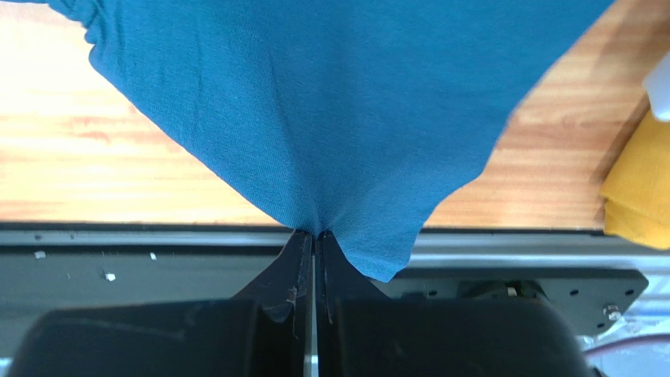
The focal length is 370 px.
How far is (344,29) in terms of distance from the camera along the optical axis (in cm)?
15.9

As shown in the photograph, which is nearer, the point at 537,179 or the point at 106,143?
the point at 106,143

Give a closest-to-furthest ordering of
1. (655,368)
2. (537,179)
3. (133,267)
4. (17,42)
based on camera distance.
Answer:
1. (17,42)
2. (537,179)
3. (133,267)
4. (655,368)

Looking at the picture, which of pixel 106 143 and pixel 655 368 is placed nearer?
pixel 106 143

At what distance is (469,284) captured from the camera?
256 mm

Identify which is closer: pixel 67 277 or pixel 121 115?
pixel 121 115

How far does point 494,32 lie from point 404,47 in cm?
3.9

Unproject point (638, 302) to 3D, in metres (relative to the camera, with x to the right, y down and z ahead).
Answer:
(0.232, 0.087, 0.293)

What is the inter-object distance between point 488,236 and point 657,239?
0.282 feet

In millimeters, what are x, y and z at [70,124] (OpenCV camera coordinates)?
(-131, -32, 177)

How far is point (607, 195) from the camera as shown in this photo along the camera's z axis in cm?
21.0

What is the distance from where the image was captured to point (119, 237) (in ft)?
0.736

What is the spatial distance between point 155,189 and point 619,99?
24.5 centimetres

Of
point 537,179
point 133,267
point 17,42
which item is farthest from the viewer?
point 133,267

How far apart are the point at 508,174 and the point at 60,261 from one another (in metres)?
0.281

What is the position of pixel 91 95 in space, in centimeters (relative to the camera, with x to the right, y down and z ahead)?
(-11.4, -4.4, 16.9)

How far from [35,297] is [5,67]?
0.170 m

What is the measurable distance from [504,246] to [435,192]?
0.250 feet

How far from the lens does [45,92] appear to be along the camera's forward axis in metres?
0.167

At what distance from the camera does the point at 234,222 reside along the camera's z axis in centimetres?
22.2

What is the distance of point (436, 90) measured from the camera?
17.9 centimetres

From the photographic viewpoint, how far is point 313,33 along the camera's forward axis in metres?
0.159

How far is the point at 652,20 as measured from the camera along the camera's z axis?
0.168 metres
